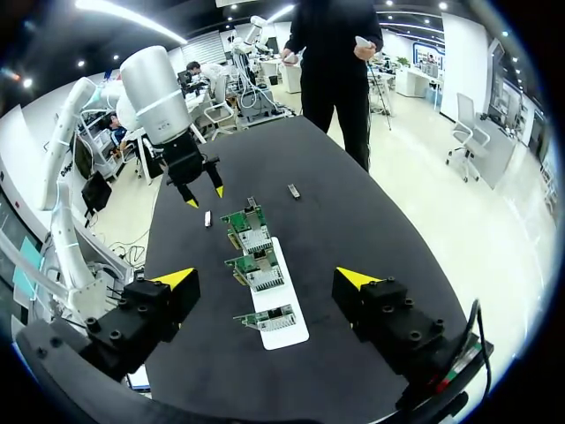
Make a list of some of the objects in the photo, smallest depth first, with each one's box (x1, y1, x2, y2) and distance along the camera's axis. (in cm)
green circuit board: [225, 249, 278, 275], 23.4 cm
white rectangular tray: [250, 238, 309, 350], 31.8 cm
white desk: [367, 70, 396, 117], 188.3 cm
white office chair: [199, 75, 237, 141], 219.5 cm
white desk: [281, 64, 302, 94], 325.4 cm
white desk: [260, 59, 281, 78], 409.6 cm

